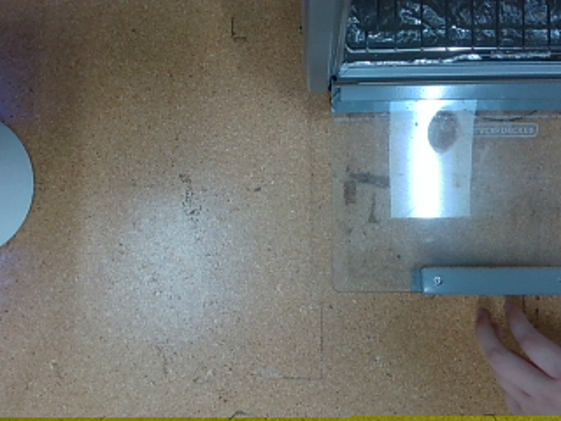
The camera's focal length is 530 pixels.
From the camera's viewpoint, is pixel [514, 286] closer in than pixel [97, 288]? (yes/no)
Yes
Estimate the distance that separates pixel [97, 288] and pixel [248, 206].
About 166 mm
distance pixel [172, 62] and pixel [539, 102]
About 333 mm
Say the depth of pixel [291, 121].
About 518 mm
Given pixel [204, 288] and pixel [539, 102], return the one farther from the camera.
Pixel [204, 288]
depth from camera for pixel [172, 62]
About 521 mm
